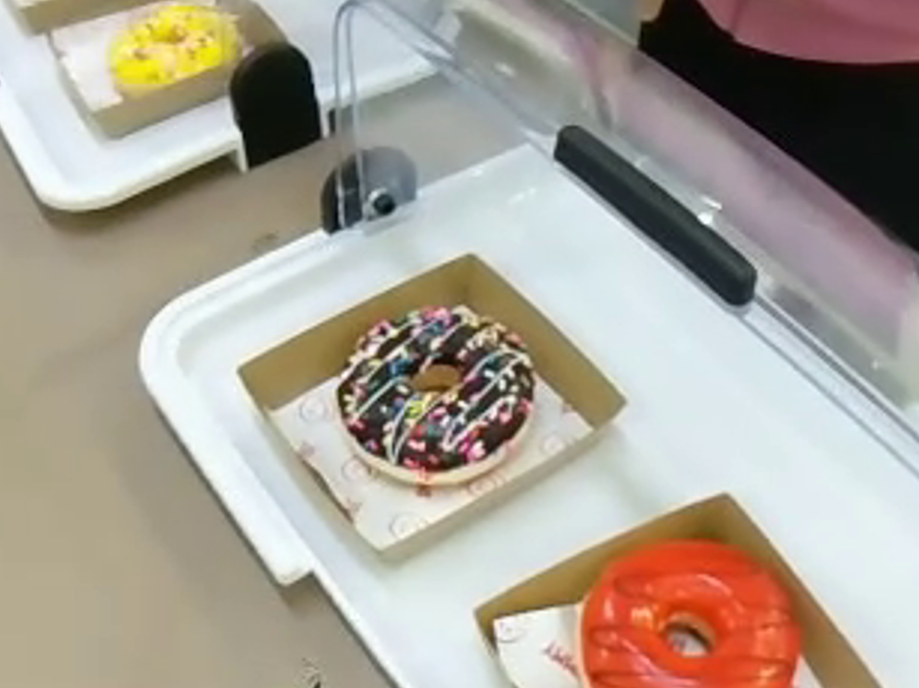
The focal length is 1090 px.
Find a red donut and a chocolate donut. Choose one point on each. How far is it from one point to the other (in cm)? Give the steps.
Red donut: pixel (692, 635), depth ≈ 44.5 cm
Chocolate donut: pixel (438, 381), depth ≈ 50.8 cm
Offset in the image plane ≈ 15.8 cm
Depth offset = 50.8 − 44.5 = 6.3 cm
Distance = √(offset in the image plane² + depth offset²) = √(15.8² + 6.3²) = 17.0 cm
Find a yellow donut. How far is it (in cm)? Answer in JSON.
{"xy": [178, 43], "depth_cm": 67.4}
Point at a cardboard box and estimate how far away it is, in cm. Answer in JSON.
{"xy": [285, 372], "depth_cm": 51.7}
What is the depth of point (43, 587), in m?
0.456
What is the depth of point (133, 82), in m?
0.657
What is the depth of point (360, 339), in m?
0.518
